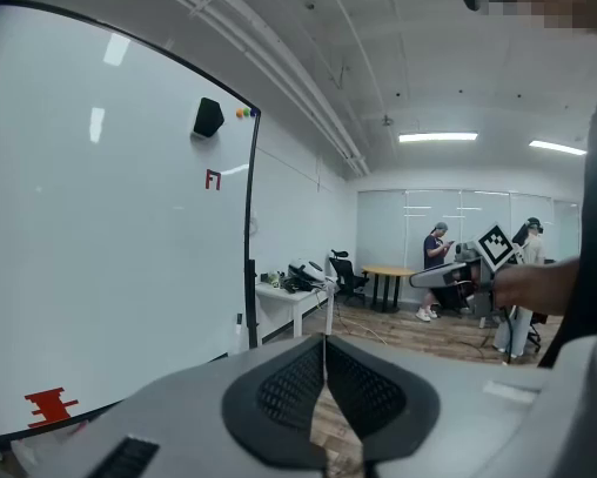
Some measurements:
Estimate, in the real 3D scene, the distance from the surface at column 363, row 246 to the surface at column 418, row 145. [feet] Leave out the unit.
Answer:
8.3
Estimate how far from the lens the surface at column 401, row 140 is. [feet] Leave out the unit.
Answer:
8.1
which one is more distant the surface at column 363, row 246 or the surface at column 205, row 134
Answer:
surface at column 363, row 246
